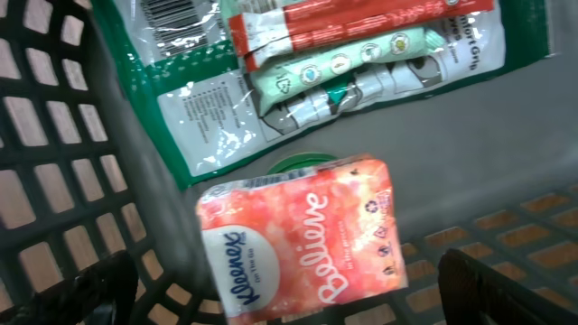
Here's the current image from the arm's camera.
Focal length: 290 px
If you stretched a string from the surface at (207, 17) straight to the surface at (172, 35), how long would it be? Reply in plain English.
roughly 1.0 inches
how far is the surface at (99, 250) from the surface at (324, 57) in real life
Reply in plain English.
I'd say 6.9 inches.
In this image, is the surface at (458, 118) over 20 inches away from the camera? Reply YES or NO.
NO
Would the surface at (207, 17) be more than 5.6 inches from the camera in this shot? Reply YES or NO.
YES
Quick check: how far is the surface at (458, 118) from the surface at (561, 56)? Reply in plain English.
The distance is about 3.6 inches.
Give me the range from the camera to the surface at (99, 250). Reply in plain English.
I'd say 6.6 inches.
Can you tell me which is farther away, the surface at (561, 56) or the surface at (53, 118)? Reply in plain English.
The surface at (561, 56).
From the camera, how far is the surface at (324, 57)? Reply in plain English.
Maybe 7.0 inches.
